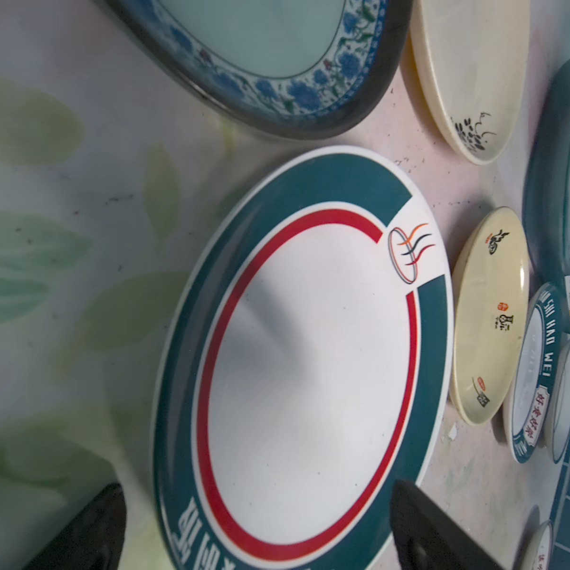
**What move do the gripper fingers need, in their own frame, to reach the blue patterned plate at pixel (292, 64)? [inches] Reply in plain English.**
0.5 inches right, 4.3 inches up and 3.1 inches forward in the gripper frame.

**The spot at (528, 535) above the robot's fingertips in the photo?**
No.

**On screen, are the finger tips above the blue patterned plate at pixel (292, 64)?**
No.

